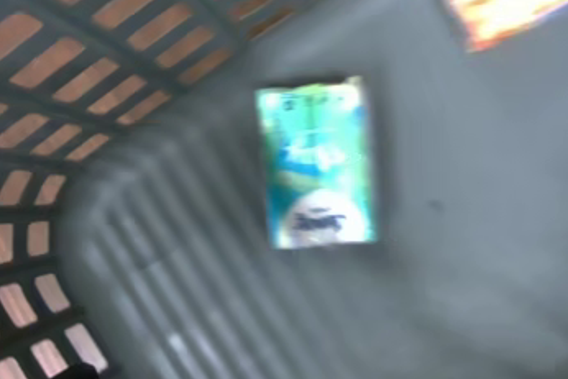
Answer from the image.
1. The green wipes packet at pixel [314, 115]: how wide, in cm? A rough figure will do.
Roughly 5cm
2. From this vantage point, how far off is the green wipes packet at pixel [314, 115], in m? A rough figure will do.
Roughly 0.24m
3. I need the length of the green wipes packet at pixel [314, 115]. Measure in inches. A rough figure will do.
Roughly 3in
